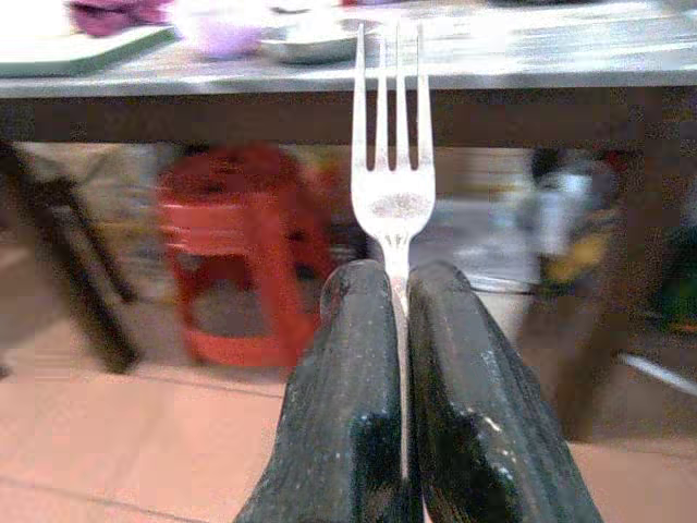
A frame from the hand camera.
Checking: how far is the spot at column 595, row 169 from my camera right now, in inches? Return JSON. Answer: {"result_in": 39.3}
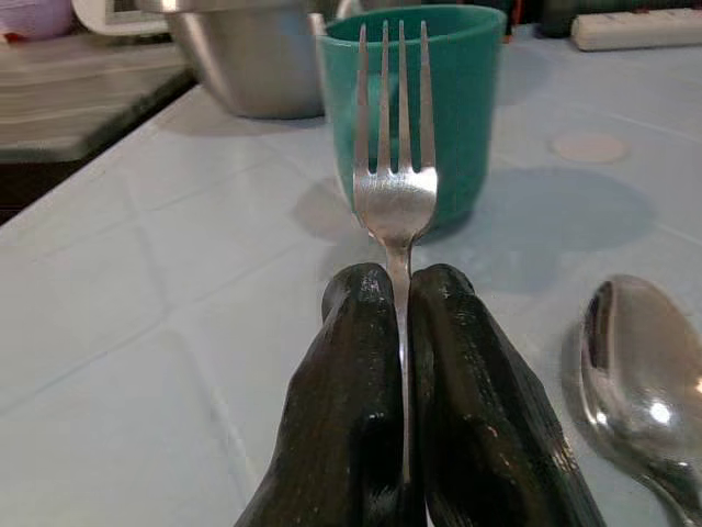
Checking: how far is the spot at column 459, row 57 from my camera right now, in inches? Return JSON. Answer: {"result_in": 6.3}
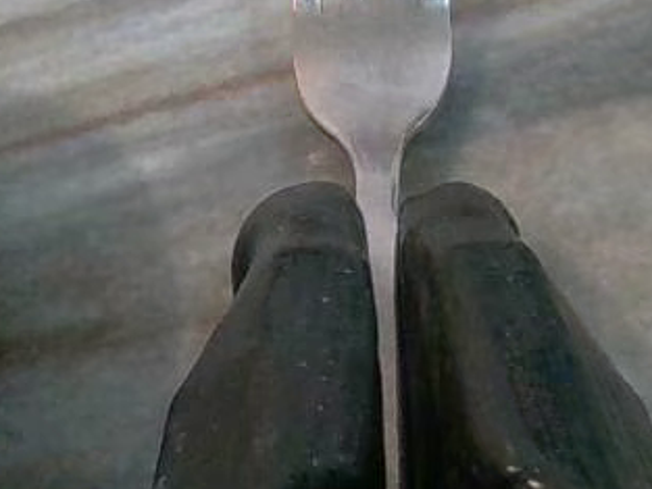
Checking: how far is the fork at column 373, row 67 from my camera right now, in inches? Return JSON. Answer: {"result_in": 5.3}
